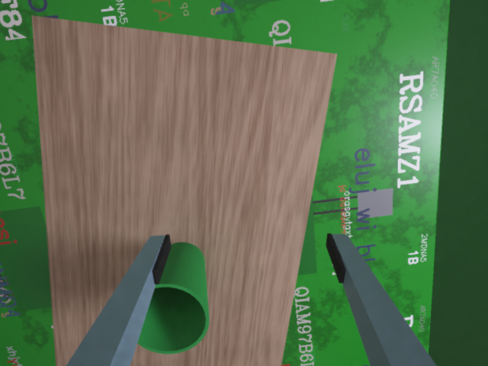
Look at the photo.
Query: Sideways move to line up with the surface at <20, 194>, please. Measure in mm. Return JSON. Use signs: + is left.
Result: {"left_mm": 230}
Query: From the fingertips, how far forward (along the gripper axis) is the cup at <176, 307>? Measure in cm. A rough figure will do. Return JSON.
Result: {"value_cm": 12}
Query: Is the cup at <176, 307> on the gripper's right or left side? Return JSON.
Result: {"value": "left"}
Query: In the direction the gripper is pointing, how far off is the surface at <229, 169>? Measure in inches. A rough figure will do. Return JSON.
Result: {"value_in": 7}
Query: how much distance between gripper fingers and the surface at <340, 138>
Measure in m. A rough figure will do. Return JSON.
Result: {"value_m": 0.22}
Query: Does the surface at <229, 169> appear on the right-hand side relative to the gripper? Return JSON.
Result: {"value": false}
